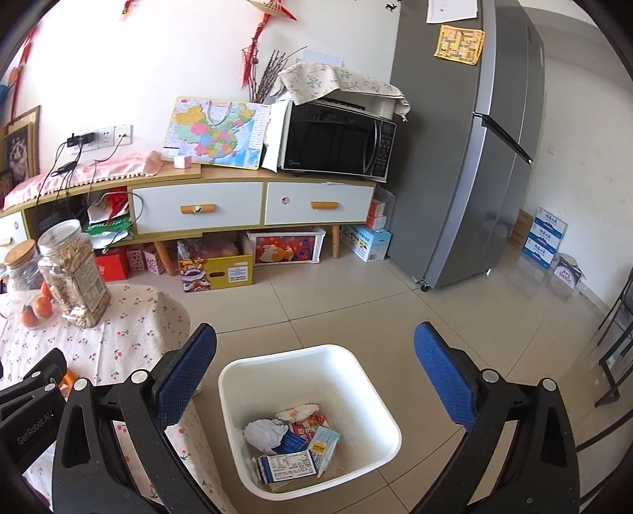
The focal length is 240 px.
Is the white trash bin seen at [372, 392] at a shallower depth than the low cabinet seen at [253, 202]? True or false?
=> True.
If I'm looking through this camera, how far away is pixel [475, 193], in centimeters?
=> 79.9 cm.
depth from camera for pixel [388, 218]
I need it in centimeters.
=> 120.4 cm.
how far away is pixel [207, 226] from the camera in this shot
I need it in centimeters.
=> 80.8 cm.
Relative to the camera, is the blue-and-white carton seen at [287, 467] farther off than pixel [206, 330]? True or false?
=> True.
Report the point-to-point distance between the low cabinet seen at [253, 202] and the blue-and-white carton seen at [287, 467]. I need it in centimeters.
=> 80.0 cm.
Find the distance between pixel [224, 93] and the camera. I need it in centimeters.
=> 78.8 cm.
